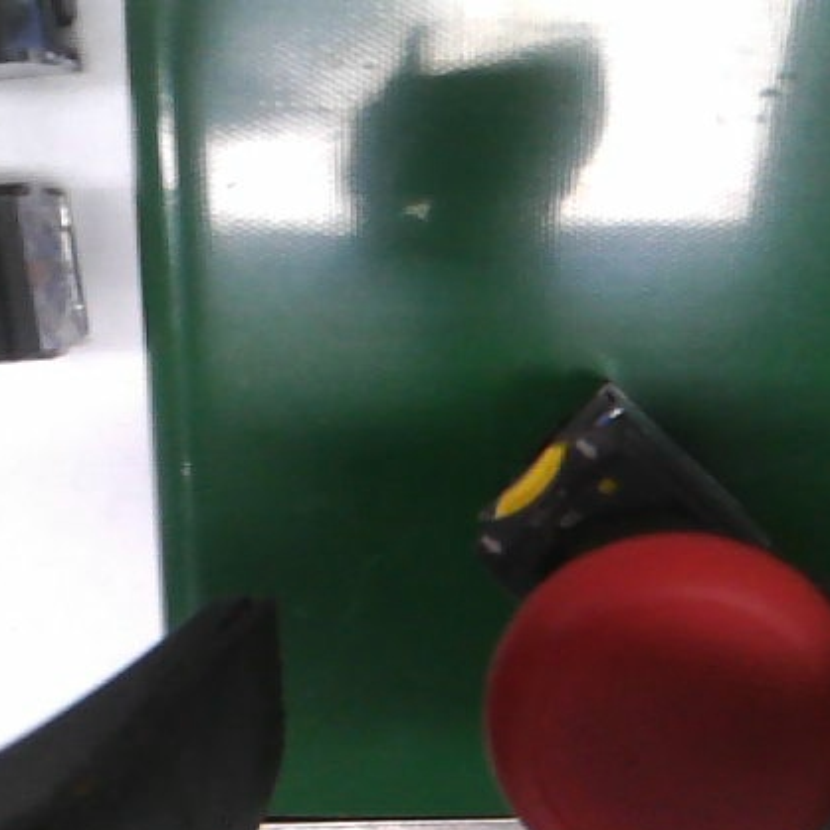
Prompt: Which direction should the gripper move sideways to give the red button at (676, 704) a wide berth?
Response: Left.

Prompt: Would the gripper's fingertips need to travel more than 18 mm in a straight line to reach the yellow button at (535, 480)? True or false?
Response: True.

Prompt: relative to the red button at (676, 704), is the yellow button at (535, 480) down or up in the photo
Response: Up.

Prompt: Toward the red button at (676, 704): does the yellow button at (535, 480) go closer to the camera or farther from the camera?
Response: Closer.

